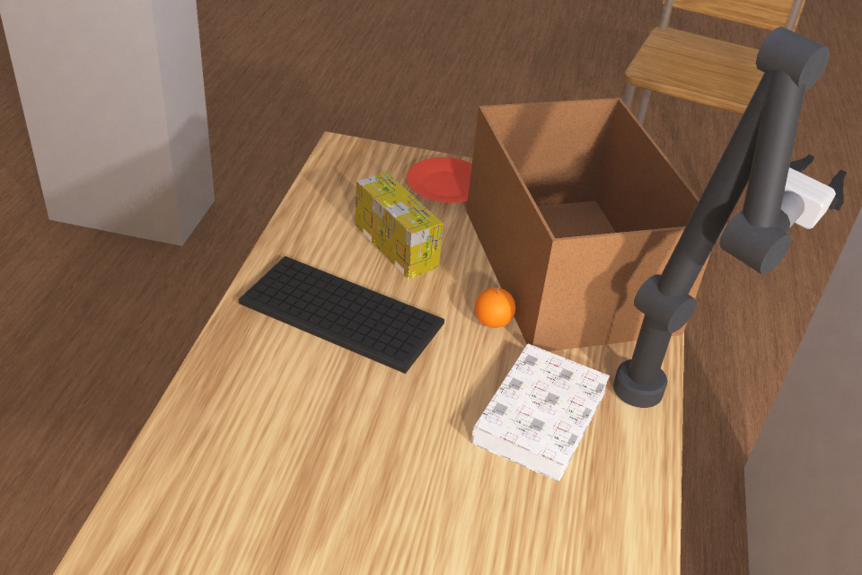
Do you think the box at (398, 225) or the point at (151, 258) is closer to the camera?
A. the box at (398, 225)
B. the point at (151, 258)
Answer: A.
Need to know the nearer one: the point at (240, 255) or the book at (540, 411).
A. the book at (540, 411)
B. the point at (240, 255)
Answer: A.
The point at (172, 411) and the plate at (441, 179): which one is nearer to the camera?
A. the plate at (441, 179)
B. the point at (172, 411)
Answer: B.
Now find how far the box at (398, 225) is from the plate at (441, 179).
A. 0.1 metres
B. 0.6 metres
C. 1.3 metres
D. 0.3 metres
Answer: D.
